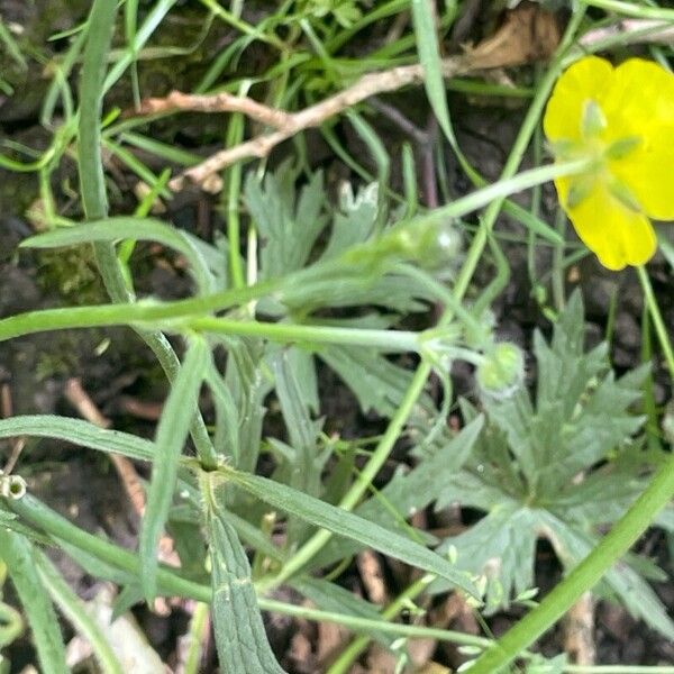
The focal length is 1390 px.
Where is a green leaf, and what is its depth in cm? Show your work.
Location: (555, 471)
Opposite edges: (504, 606), (579, 295)
Span in pixels = √((579 − 504)² + (606 − 295)²) = 320 px
Actual span ≈ 6.6 cm
Distance = focal length × actual span / span in pixels = 1390 × 6.6 / 320 = 28.7 cm
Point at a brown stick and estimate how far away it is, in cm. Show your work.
Location: (303, 116)
Opposite edges: (169, 183), (472, 55)
Span in pixels = √((472 − 169)² + (183 − 55)²) = 329 px
Actual span ≈ 7.0 cm
Distance = focal length × actual span / span in pixels = 1390 × 7.0 / 329 = 29.6 cm
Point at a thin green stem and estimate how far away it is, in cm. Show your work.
Location: (461, 290)
Opposite edges: (299, 568), (582, 11)
Span in pixels = √((582 − 299)² + (568 − 11)²) = 625 px
Actual span ≈ 12.3 cm
Distance = focal length × actual span / span in pixels = 1390 × 12.3 / 625 = 27.4 cm
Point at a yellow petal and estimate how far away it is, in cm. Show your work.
Location: (610, 227)
Opposite edges: (555, 182), (648, 260)
Span in pixels = √((648 − 555)² + (260 − 182)²) = 121 px
Actual span ≈ 1.8 cm
Distance = focal length × actual span / span in pixels = 1390 × 1.8 / 121 = 20.7 cm
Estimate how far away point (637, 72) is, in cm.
20.8
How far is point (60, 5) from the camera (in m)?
0.30
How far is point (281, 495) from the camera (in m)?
0.20
